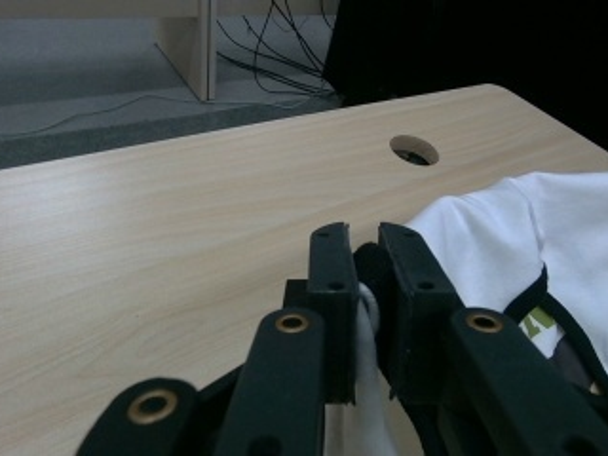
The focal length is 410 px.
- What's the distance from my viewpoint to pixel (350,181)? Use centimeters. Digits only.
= 34.1
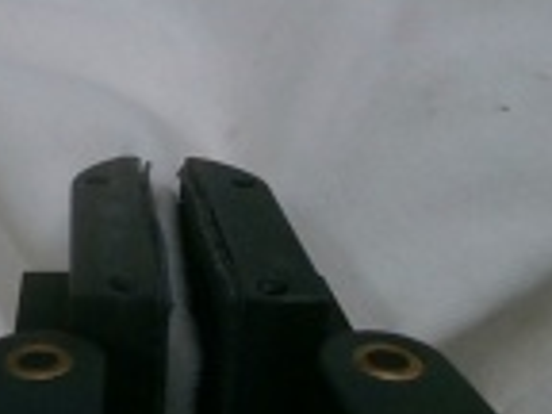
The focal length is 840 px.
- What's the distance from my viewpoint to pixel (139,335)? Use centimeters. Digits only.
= 7.8
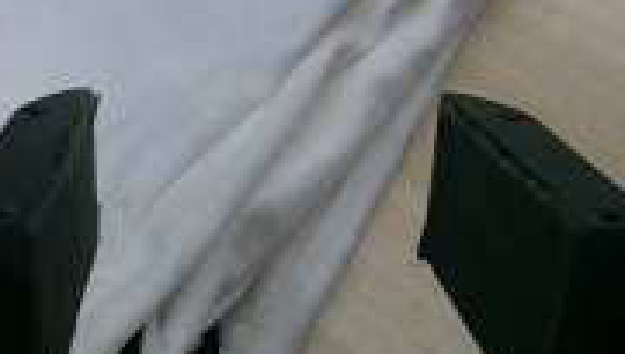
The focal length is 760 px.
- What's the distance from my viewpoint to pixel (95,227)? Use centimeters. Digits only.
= 9.8
